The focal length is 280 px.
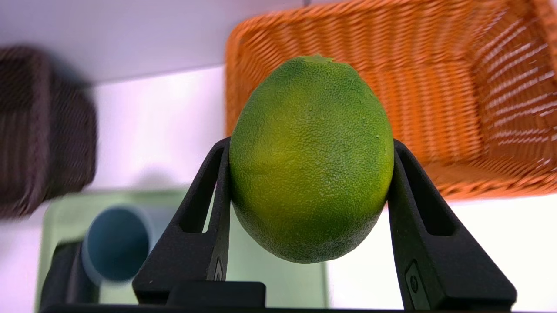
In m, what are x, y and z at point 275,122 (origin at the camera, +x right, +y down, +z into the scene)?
(-0.002, -0.012, 0.096)

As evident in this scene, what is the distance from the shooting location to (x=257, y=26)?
30.0 centimetres

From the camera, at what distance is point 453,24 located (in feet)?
0.93

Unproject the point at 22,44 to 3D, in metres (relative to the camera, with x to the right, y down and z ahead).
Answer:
(-0.297, -0.131, 0.323)

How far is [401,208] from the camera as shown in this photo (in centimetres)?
9.6

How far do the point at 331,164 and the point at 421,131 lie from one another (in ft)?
0.89

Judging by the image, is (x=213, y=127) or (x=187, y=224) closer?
(x=187, y=224)

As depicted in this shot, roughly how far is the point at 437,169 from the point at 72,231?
46.5cm

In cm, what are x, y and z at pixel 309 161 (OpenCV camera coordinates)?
(0.9, 0.1, 9.0)

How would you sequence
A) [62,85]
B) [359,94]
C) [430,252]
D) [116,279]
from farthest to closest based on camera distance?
[62,85] > [116,279] > [359,94] > [430,252]

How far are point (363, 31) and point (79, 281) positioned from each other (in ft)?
1.43

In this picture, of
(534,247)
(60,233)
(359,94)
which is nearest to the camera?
(359,94)

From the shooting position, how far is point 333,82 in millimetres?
98

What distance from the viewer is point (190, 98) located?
39.5 centimetres

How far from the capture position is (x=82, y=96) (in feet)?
1.29

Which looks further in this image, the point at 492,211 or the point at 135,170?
the point at 135,170

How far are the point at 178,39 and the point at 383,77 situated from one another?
0.25 metres

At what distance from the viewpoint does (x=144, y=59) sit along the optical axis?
0.38 meters

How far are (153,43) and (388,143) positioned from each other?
338 millimetres

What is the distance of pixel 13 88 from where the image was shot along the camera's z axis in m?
0.38

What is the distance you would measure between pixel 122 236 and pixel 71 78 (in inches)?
10.33

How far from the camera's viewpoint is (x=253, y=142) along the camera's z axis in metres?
0.10

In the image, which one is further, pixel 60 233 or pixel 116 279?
pixel 60 233
